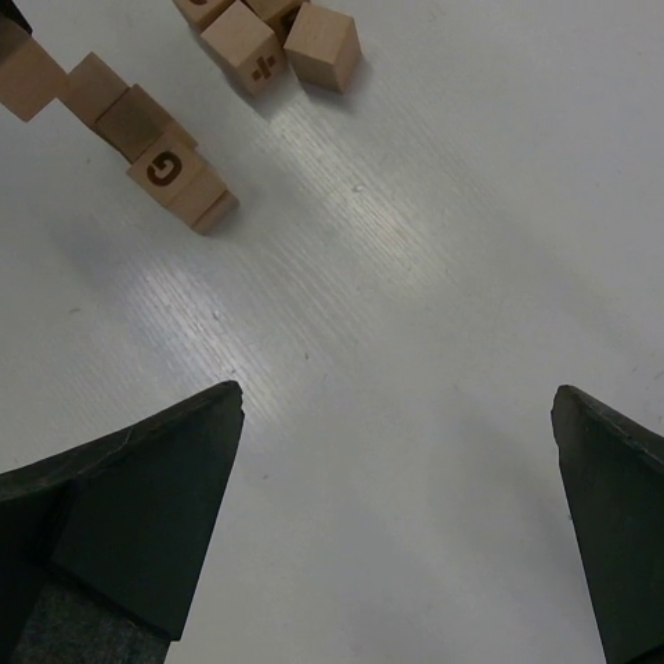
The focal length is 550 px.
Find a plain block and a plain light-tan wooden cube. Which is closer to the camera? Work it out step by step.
Plain block: at (94, 89), depth: about 27.4 cm
Plain light-tan wooden cube: at (3, 58), depth: about 22.5 cm
Compare the depths: 22.5 < 27.4
Closer: plain light-tan wooden cube
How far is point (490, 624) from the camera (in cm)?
27.6
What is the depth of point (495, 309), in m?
0.30
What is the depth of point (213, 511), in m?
0.13
